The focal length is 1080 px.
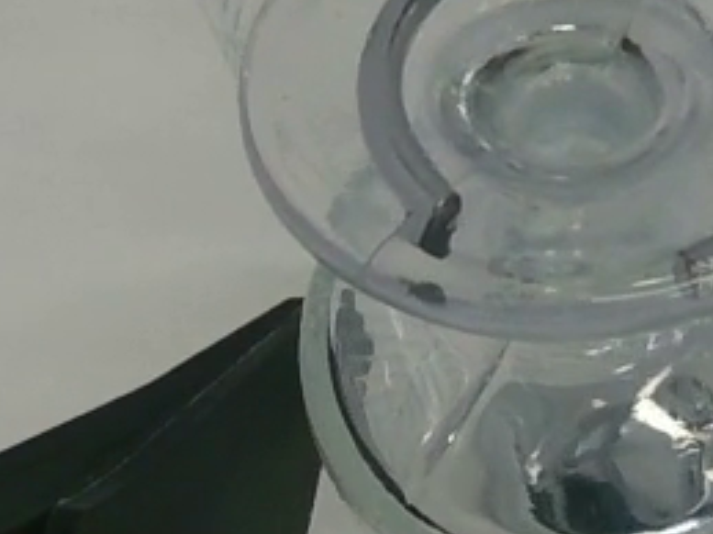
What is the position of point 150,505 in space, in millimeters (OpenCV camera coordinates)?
(-17, 20, 98)

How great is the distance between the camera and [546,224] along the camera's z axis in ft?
0.277

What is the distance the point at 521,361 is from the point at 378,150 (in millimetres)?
27

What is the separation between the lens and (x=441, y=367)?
0.352 feet

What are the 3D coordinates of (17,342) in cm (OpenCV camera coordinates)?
(-10.8, 2.4, 38.2)

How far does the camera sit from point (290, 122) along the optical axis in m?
0.092

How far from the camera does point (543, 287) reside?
81 mm

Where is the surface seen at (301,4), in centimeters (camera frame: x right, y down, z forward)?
(-0.5, -2.4, 9.9)

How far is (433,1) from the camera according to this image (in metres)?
0.098

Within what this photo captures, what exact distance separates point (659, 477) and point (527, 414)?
0.048 feet

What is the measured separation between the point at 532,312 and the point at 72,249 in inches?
13.31

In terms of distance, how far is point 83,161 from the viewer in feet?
1.389

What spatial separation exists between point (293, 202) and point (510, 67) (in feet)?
0.076

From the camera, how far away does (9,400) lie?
369 mm

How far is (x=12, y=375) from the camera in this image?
0.375 metres

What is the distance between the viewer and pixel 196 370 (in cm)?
12.4
